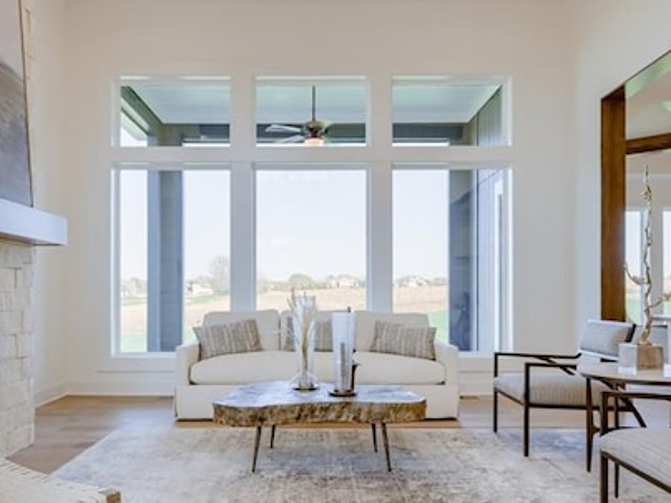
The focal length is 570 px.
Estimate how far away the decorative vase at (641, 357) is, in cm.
309.0
